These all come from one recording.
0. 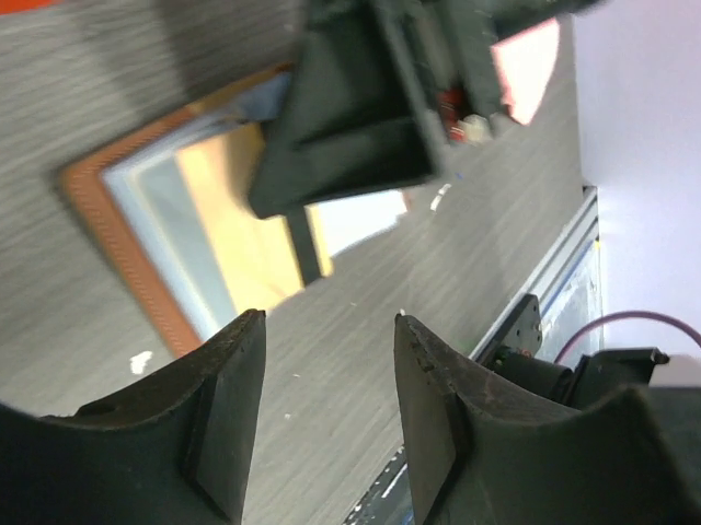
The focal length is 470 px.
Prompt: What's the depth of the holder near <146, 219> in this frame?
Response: 0.176 m from the camera.

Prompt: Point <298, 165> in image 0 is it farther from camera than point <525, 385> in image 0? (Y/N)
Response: N

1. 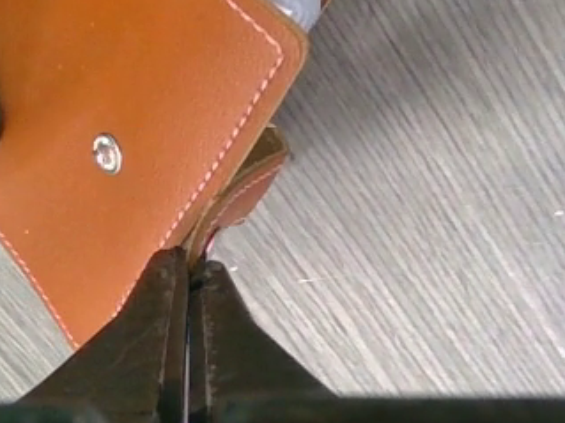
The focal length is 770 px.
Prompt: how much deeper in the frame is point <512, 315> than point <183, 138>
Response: My estimate is 0.062 m.

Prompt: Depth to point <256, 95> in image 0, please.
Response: Approximately 0.201 m.

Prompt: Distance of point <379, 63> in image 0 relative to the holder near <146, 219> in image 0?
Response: approx 0.101 m

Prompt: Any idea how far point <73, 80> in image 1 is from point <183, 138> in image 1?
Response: 0.032 m or so.

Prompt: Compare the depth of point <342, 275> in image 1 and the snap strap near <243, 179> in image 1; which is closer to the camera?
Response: The snap strap near <243, 179> in image 1, it seems.

